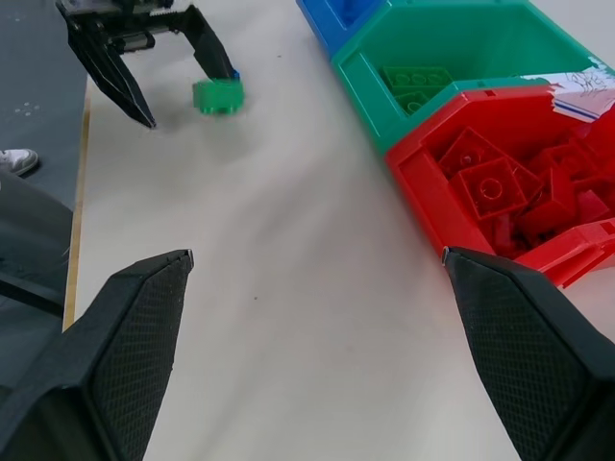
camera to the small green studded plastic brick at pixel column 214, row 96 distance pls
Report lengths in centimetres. 29.6
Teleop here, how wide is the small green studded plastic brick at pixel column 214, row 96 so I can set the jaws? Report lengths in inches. 1.0
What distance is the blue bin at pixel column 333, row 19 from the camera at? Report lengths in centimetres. 34.1
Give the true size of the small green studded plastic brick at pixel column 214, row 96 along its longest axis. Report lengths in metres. 0.040
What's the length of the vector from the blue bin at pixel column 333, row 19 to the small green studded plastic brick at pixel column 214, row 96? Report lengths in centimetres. 13.6
